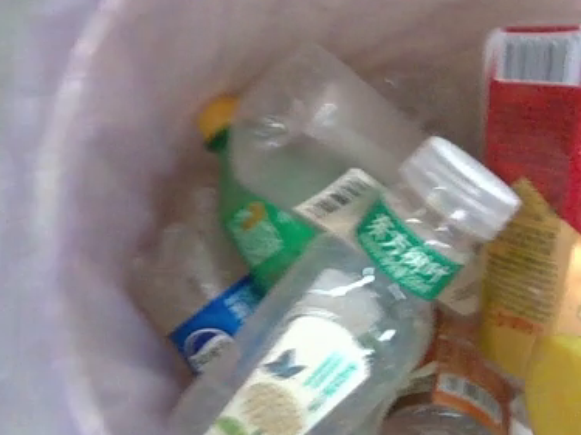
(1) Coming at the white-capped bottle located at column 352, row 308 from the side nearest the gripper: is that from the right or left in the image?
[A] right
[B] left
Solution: [B]
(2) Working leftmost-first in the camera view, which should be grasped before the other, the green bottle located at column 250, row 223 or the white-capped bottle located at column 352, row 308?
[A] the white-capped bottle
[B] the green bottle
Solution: [B]
